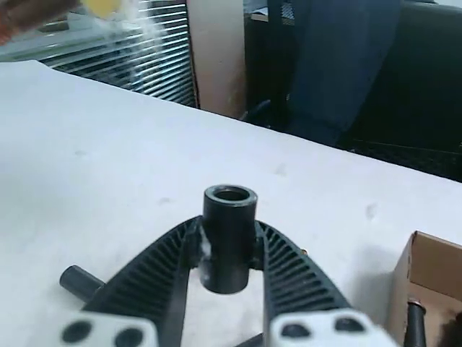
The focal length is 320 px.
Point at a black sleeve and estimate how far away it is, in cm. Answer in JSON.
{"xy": [229, 231], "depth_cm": 11.5}
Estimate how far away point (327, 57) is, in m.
0.442
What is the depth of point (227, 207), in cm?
11.2
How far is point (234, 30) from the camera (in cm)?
126.1
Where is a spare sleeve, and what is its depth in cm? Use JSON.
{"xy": [79, 280], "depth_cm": 23.5}
